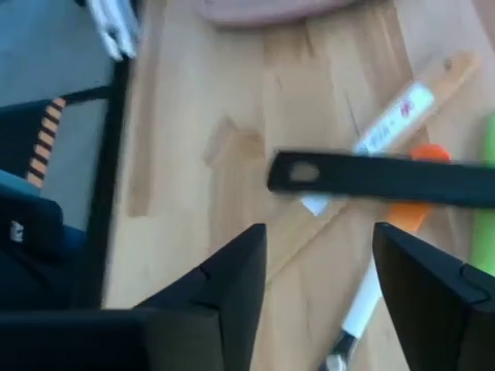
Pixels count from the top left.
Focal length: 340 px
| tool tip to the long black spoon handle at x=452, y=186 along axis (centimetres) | 3.9 |
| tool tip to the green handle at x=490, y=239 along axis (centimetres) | 3.6 |
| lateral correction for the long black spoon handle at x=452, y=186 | right |
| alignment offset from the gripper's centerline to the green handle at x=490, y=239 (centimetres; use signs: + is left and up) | -7.6, -2.0 |
